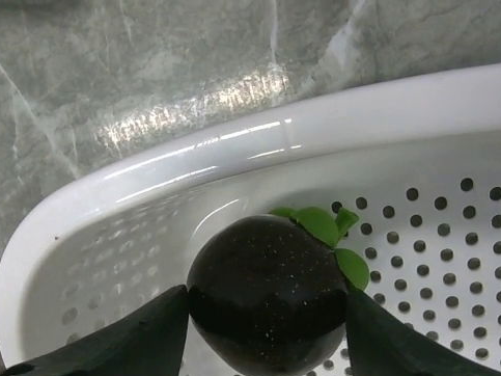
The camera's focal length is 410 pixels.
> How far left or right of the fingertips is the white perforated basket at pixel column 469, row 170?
Right 8.0 cm.
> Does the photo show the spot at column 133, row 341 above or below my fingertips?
Below.
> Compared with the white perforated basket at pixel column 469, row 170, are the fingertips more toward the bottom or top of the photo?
Bottom.
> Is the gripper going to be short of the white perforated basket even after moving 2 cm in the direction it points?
Yep.
